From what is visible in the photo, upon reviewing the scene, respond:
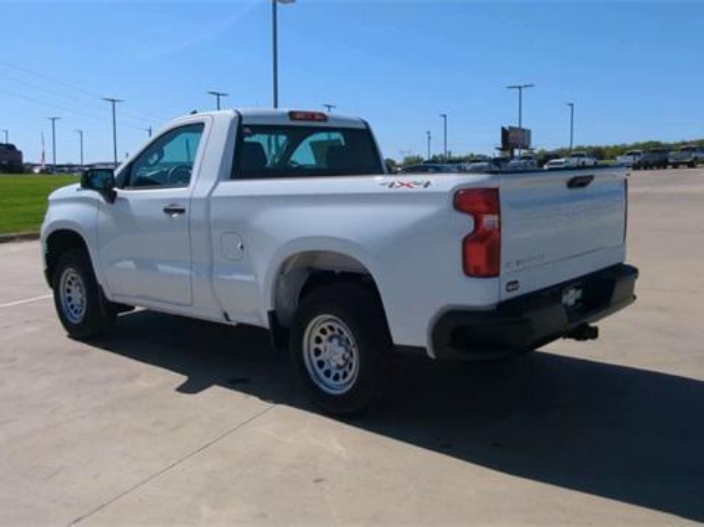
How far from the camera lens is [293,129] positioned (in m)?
6.37

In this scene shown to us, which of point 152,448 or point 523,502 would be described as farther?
point 152,448

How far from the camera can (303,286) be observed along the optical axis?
17.9 ft

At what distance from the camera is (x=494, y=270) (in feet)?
14.1

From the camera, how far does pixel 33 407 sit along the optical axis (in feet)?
17.6

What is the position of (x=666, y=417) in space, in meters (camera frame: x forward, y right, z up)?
(5.10, 2.01, -0.98)

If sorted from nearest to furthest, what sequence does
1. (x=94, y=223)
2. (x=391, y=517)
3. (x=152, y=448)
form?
(x=391, y=517), (x=152, y=448), (x=94, y=223)

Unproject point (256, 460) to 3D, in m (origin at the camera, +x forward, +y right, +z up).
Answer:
(4.44, -0.54, -1.11)

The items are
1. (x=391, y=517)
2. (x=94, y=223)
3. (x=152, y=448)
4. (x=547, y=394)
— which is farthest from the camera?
(x=94, y=223)

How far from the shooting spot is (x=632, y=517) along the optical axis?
3.73m

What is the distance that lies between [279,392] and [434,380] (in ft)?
3.85

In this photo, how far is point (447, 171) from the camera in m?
4.52

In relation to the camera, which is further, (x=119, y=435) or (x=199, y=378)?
(x=199, y=378)

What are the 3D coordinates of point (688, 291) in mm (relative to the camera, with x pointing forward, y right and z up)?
(9447, 3979, -330)

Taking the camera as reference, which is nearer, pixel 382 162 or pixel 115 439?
pixel 115 439

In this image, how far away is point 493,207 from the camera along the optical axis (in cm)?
427

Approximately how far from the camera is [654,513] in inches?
149

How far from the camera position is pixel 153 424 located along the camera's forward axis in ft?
16.4

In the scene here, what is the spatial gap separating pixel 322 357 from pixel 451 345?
1.10m

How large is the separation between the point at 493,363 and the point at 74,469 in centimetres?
334

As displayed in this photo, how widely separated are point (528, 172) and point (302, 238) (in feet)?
4.72

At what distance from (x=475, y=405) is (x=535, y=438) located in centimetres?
69

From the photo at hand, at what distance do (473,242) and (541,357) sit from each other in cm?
269
